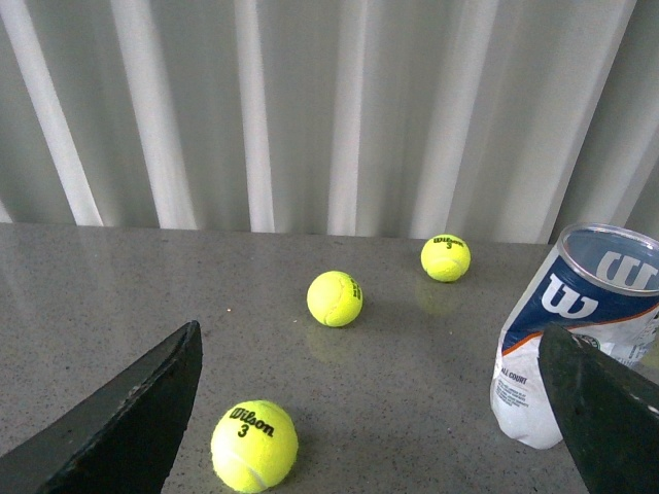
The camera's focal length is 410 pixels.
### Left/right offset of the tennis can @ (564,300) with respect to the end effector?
15.8 cm right, more or less.

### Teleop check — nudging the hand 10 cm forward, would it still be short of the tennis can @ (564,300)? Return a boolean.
true

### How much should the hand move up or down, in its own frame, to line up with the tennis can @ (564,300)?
Go 10.4 cm down.

